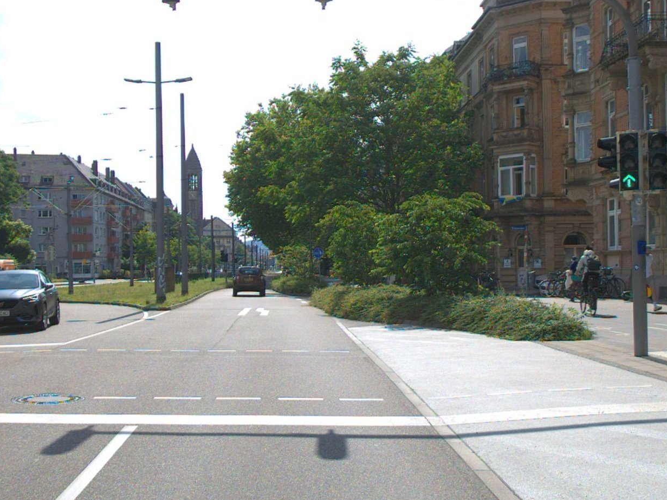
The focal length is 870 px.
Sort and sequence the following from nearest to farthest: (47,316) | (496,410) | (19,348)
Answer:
1. (496,410)
2. (19,348)
3. (47,316)

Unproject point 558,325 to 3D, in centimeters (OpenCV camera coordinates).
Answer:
(426, 136, 1666)

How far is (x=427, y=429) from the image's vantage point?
8.20 meters

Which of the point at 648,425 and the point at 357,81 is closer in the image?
the point at 648,425

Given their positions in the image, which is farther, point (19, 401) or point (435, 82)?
point (435, 82)

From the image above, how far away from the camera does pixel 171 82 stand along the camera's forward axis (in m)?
34.3

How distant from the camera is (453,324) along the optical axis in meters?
20.1

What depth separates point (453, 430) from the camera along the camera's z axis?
8.20 metres

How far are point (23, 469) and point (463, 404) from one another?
15.9 ft

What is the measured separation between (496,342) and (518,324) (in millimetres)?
1310

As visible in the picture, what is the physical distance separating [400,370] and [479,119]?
48050 mm

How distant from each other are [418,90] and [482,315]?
3355 centimetres

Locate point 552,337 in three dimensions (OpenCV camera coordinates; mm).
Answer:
(4085, 1553, 16388)

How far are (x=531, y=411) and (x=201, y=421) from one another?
328 centimetres

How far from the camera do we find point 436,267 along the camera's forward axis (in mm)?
22784

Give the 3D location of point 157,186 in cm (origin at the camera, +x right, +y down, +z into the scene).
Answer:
(-690, -239, 3417)

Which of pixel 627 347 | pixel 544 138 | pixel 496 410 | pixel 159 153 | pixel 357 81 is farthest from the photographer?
pixel 357 81

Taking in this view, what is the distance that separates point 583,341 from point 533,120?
37571mm

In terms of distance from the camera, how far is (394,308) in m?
23.8

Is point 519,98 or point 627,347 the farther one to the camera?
point 519,98

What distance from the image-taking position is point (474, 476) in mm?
6434

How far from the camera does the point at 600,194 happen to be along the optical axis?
36128 millimetres

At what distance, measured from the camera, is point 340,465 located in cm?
683
